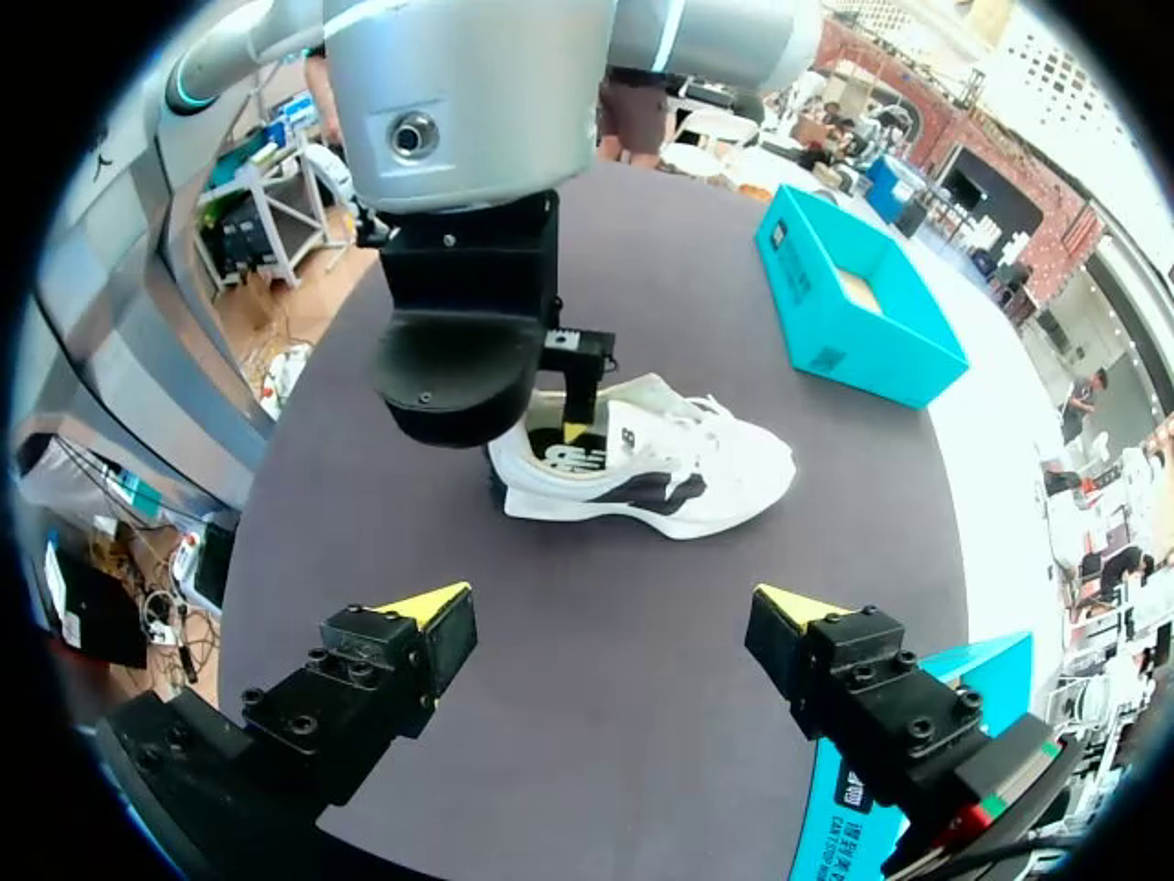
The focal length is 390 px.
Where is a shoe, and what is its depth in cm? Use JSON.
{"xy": [666, 459], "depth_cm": 28.9}
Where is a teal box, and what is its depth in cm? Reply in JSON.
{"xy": [899, 353], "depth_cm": 42.2}
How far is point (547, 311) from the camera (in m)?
0.168
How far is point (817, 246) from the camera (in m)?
0.433
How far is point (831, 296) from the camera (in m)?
0.403
